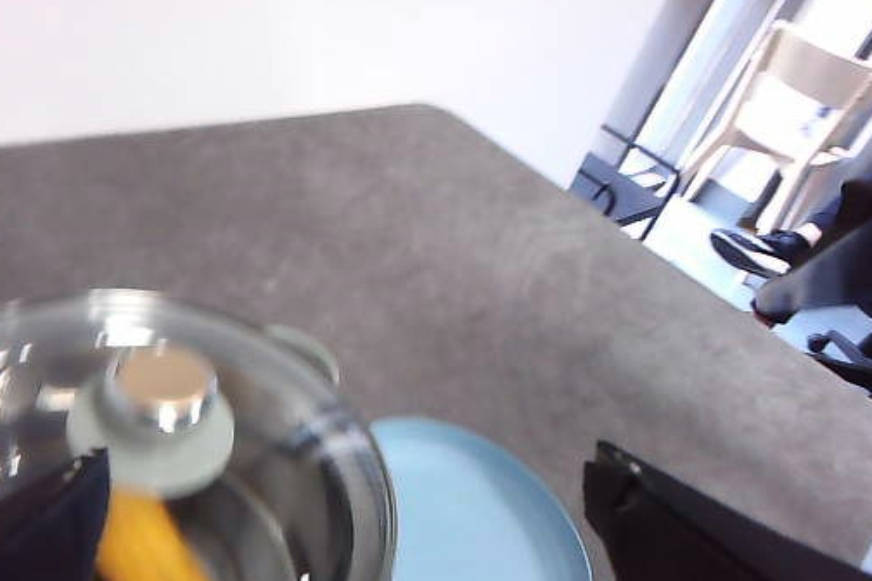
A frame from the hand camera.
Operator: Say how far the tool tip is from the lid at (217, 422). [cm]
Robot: 22.5
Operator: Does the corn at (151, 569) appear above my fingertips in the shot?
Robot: No
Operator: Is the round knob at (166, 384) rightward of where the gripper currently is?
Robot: No
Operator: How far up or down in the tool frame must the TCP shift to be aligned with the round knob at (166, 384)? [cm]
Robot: down 7.3
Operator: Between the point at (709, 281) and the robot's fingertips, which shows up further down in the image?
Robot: The robot's fingertips
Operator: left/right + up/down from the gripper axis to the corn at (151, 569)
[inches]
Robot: left 3.8; down 7.0
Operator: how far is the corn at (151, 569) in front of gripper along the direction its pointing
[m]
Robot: 0.197
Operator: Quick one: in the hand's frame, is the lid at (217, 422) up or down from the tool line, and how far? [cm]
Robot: down 9.7
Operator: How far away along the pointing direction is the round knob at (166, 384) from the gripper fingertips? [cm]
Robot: 18.4
